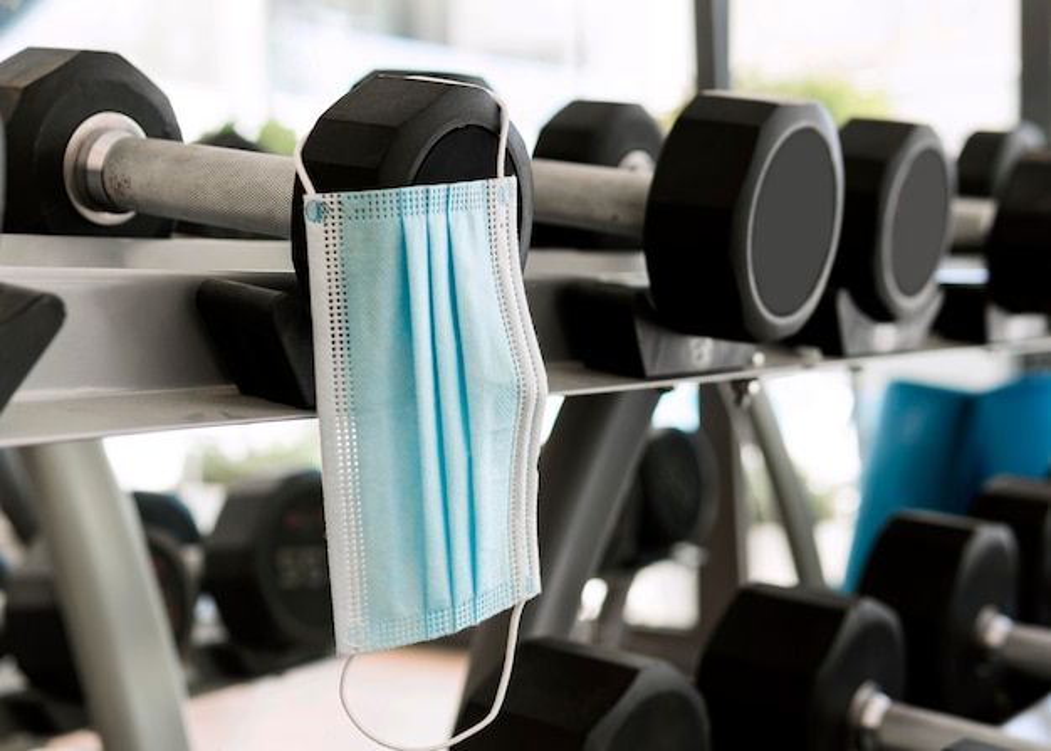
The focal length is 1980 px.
**Question:** Now find how far the chrome dumbbell handle at (175, 178) is from the dumbbell at (870, 209). (in centimetres)
**Answer:** ~39.9 cm

**Question:** How far from the camera would you say the dumbbell at (870, 209) is? (in centimetres)
**Answer:** ~107.9 cm

**Question:** Find the distance between the chrome dumbbell handle at (175, 178) and the camera. (in centimetres)
**Answer:** ~87.6 cm

**Question:** please estimate depth for pixel (479, 508)
(in centimetres)
**Answer:** ~81.6 cm

